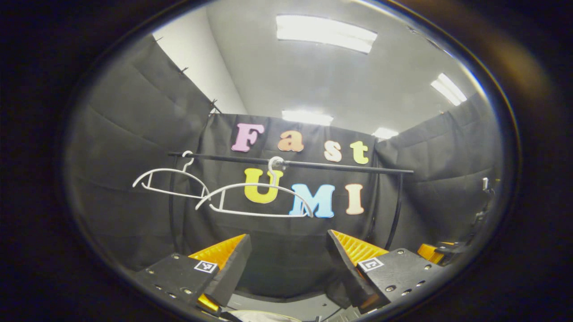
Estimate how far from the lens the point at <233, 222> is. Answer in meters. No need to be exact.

1.05 m

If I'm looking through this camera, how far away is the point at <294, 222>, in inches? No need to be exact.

42 in

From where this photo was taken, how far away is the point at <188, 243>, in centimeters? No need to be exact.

91 cm

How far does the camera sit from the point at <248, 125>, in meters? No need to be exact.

1.48 m

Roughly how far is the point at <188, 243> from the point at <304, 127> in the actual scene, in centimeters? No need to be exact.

185 cm

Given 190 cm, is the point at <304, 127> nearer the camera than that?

Yep

